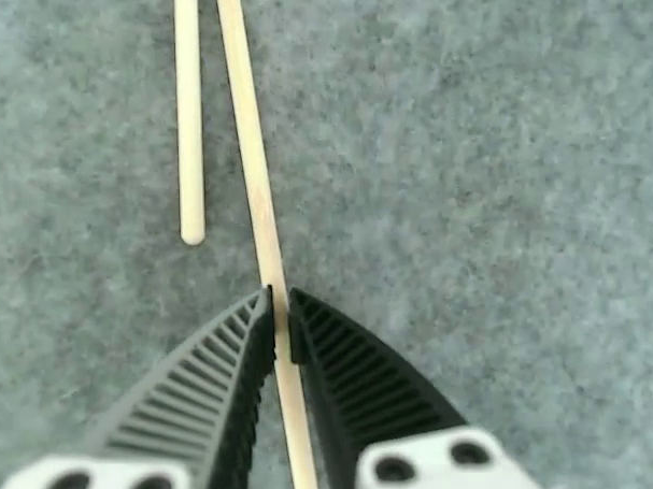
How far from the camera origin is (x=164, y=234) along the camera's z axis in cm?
13.5

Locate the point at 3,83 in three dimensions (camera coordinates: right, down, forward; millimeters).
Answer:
(-87, -43, 131)

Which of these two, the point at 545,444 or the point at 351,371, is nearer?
the point at 351,371

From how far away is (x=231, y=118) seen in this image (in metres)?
0.134

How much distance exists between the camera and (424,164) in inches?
5.53

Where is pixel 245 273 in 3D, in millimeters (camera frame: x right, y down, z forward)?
(-23, 8, 137)

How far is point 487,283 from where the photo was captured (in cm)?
14.3

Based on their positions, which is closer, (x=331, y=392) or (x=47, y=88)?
(x=331, y=392)

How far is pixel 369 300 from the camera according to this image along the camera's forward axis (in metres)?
0.142

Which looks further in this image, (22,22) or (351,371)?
(22,22)

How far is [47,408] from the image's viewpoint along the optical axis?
136 millimetres

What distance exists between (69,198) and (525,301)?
0.133 m

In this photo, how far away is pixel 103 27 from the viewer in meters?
0.131

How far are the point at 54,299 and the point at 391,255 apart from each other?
0.095 metres

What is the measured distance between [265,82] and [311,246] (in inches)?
1.90

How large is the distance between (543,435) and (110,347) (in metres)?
0.129

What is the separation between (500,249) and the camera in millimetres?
143

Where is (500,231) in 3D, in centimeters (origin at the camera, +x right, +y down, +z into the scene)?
(5.1, -0.4, 14.2)

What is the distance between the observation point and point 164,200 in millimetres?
134

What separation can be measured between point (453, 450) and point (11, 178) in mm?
130

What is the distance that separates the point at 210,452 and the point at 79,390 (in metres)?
0.075
